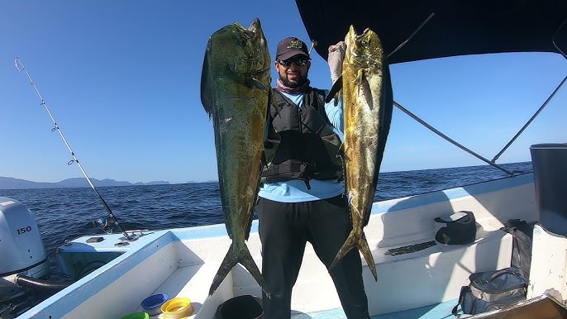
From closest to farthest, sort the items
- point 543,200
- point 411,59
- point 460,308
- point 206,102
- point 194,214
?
point 206,102 < point 543,200 < point 460,308 < point 411,59 < point 194,214

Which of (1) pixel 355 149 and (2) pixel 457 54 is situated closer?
(1) pixel 355 149

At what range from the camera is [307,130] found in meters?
2.58

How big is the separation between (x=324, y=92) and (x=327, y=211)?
988 mm

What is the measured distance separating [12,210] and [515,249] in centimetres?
670

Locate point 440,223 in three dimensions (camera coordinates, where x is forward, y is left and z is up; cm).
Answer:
(434, -208, -85)

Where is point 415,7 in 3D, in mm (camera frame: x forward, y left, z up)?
(3236, -1309, 1506)

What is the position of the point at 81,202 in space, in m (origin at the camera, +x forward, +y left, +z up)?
(29.44, 18.25, -3.84)

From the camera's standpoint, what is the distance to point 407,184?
23.0 m

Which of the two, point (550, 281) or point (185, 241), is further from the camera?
point (185, 241)

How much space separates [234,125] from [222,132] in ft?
0.25

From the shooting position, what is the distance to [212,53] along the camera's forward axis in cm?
175

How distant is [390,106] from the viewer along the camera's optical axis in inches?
79.1

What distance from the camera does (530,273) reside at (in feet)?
9.24

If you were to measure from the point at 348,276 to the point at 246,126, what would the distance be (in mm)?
1513

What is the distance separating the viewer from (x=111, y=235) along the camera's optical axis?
5141 mm

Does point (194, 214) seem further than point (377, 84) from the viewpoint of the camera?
Yes

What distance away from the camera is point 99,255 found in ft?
15.4

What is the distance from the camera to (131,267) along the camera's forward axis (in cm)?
317

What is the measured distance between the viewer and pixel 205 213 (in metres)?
16.1

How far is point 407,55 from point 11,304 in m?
5.94

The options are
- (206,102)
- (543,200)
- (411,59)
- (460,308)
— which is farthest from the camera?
(411,59)

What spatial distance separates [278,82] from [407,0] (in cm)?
154
